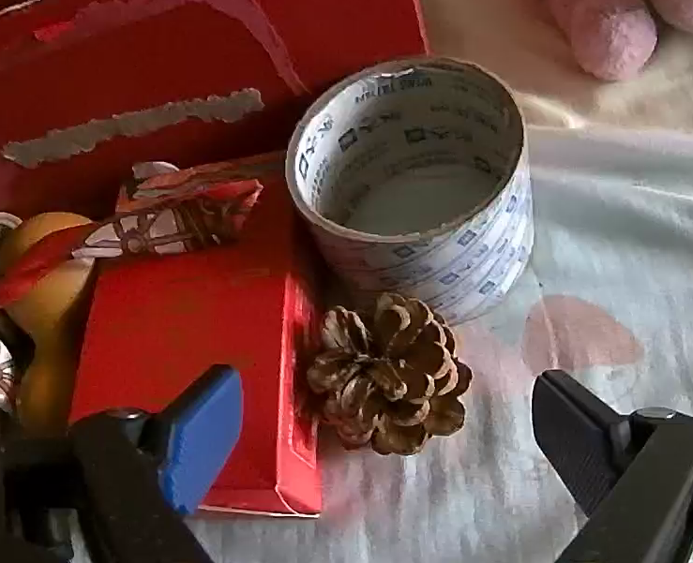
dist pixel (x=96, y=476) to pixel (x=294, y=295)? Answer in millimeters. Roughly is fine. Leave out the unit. 163
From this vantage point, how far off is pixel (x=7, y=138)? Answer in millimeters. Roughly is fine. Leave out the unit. 276
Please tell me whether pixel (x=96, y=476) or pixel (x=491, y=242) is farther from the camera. pixel (x=491, y=242)
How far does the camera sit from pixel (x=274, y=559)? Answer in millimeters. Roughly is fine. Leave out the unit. 234
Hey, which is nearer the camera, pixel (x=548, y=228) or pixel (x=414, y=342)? pixel (x=414, y=342)
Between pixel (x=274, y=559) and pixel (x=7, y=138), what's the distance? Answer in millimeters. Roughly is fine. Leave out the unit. 204
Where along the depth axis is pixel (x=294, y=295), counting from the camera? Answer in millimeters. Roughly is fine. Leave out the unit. 241
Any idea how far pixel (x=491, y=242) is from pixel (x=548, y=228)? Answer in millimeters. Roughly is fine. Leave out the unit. 55
